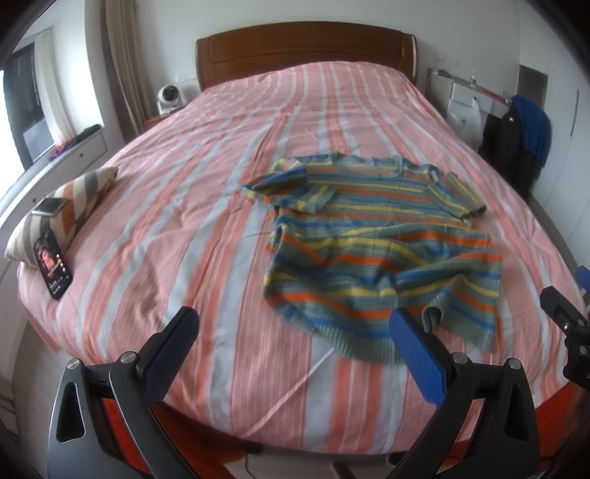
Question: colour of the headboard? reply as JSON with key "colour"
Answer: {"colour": "brown"}

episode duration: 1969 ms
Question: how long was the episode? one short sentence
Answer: The episode lasted 1969 ms.

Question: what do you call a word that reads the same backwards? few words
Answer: a palindrome

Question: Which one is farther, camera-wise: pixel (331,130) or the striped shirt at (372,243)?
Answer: pixel (331,130)

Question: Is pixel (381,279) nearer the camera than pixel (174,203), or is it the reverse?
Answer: pixel (381,279)

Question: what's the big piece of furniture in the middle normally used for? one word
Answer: sleeping

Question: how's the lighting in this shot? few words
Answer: bright, mostly daylight from the left

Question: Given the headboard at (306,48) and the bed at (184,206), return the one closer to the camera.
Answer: the bed

